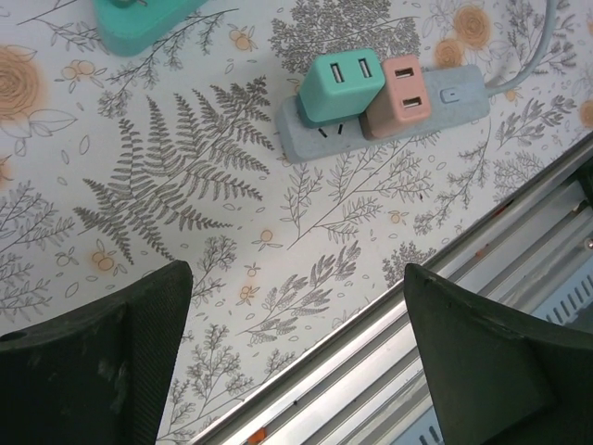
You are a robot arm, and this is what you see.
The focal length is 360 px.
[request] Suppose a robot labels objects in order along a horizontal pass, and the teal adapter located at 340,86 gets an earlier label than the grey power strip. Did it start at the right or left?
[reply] left
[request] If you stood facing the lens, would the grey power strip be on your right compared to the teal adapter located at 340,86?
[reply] no
